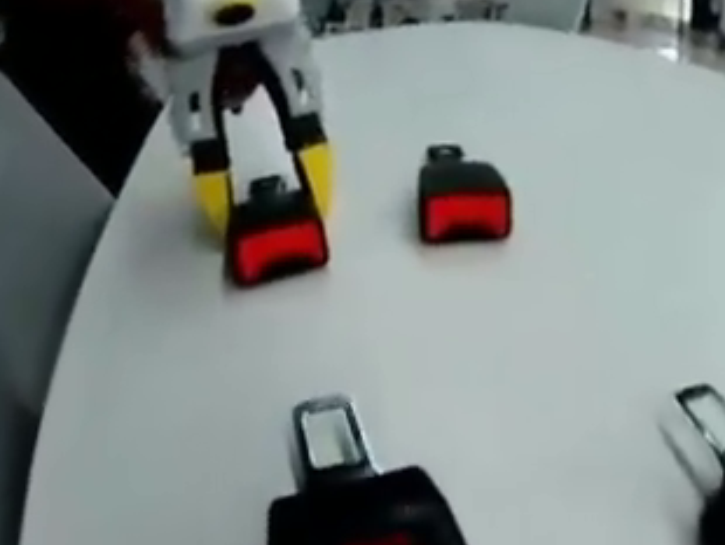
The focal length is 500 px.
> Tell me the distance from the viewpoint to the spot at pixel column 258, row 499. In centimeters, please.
About 14.8 centimeters.
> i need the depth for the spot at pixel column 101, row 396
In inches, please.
About 8.0 inches.
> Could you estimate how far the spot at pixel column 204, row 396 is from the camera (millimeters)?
About 193 millimeters.
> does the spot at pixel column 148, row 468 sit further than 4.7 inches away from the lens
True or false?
True.
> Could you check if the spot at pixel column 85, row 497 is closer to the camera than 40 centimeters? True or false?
True.
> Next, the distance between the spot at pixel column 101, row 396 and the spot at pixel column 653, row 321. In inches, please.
About 10.2 inches.
